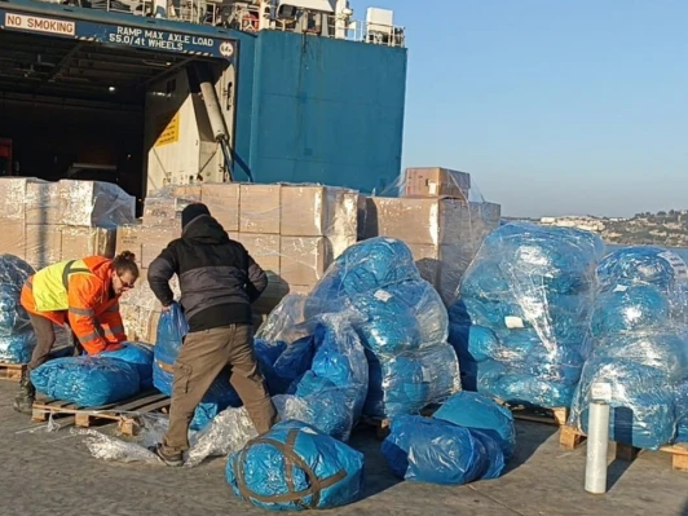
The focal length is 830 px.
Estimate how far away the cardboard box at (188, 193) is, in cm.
943.0
